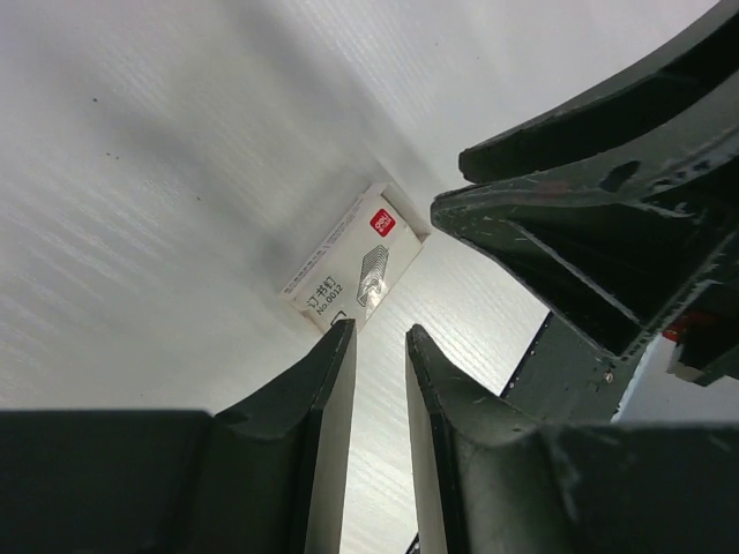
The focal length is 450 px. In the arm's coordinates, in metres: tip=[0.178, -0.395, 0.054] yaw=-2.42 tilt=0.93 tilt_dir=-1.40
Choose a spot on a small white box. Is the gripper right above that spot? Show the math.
Small white box: pixel (375, 241)
Spot straight below the gripper: (322, 316)
Gap right in the picture ≈ 0.014 m
Gap up in the picture ≈ 0.030 m
Picture right, in the arm's axes = (cos(yaw), sin(yaw)) = (cos(-2.42), sin(-2.42)) = (-0.751, -0.661)
Picture up, in the arm's axes = (-sin(yaw), cos(yaw)) = (0.661, -0.751)
Move = gap right × picture right + gap up × picture up = 0.014 × (-0.751, -0.661) + 0.030 × (0.661, -0.751) = (0.009, -0.032) m
New position = tip + move = (0.178, -0.395) + (0.009, -0.032) = (0.187, -0.427) m
Distance to move = √(0.009² + (-0.032)²) = 0.033 m
Lined up (within 0.02 m)? 0.033 ≥ 0.02, so no
